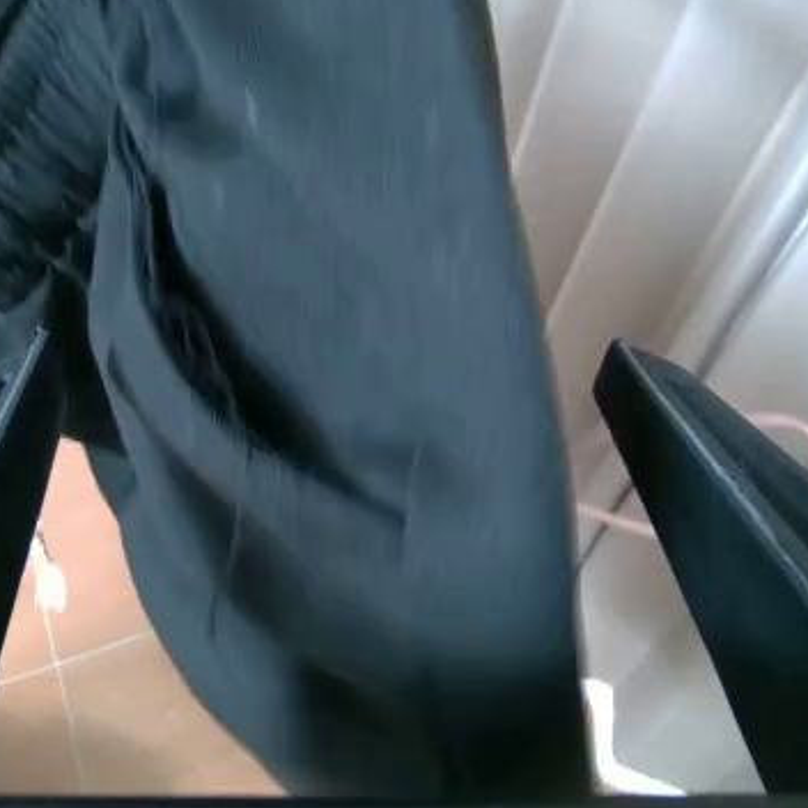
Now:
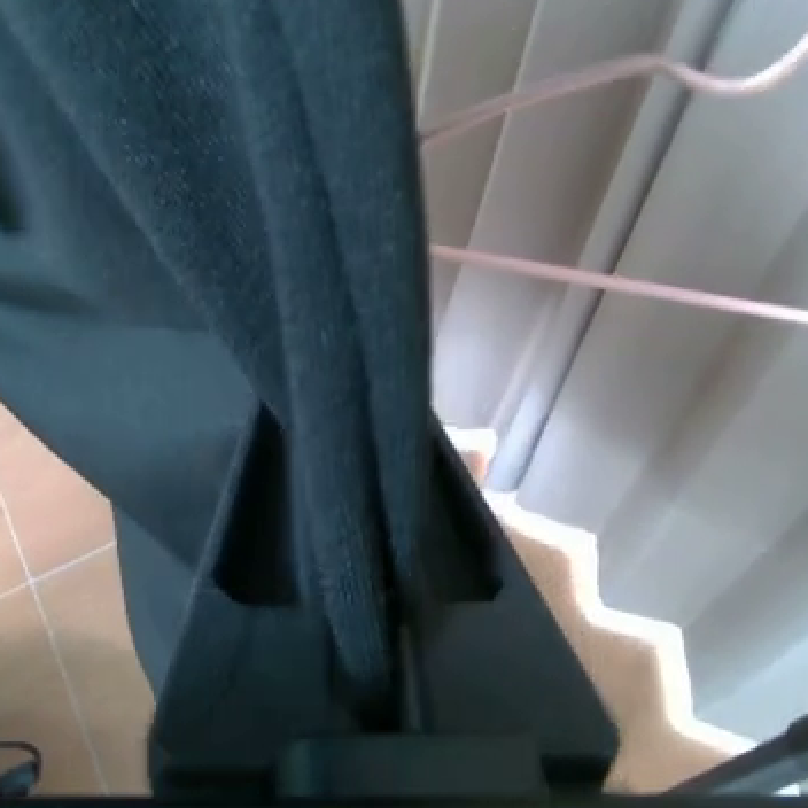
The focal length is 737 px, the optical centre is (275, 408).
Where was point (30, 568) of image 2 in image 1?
[58, 650]
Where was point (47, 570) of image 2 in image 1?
[73, 654]
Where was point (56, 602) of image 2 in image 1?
[78, 688]
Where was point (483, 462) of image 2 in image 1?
hidden
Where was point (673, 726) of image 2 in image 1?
out of view
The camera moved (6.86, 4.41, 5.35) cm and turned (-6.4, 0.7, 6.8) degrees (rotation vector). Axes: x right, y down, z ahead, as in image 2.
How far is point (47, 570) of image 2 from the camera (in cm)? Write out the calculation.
Same point in image 1: (73, 654)
Lens distortion: small
Without the rotation = (73, 654) rotated by (6.4, -0.7, -6.8) degrees = (95, 588)
Disparity in x = 95 - 47 = 48 px
Pixels from centre = 95 - 275 = -180 px
Depth = (focal length * move right - pixels from centre * move ahead) / disparity = (737 * 6.86 - (-180) * 5.35) / 48 = (5055.82 - (-963)) / 48 = 6018.82 / 48 = 125.4 cm
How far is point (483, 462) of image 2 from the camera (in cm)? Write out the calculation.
Same point in image 1: hidden, so can't triangulate
Depth ~ 135.9 cm
